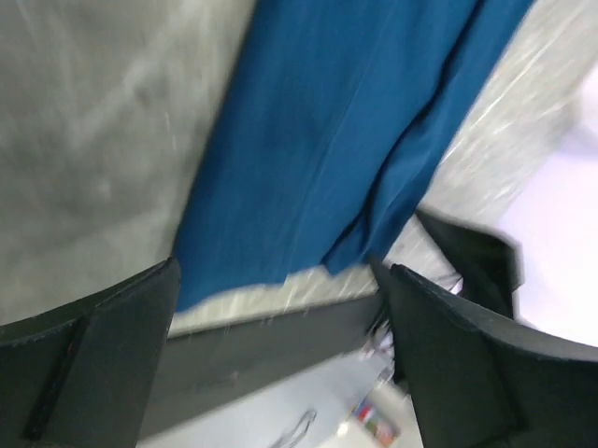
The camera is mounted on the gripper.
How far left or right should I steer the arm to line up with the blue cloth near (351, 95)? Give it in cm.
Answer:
For the blue cloth: 4 centimetres to the right.
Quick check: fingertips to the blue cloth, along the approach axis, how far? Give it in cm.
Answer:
Around 11 centimetres forward.
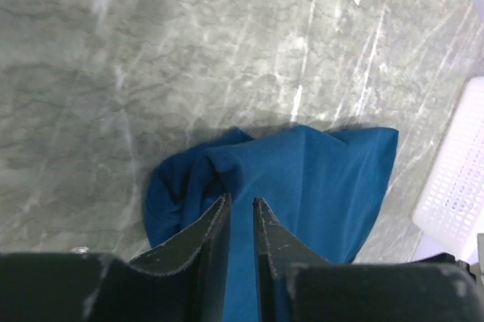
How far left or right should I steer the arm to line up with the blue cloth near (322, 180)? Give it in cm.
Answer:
For the blue cloth: 6 centimetres to the right.
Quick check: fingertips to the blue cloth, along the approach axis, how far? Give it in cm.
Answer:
Around 7 centimetres forward.
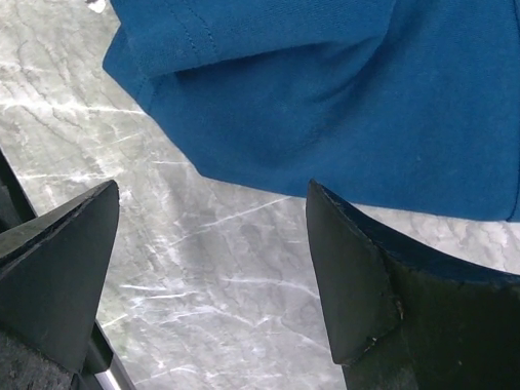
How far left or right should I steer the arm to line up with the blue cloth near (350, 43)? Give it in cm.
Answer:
For the blue cloth: 5 centimetres to the right.
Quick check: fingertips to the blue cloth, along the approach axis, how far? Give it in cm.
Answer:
Around 4 centimetres forward.
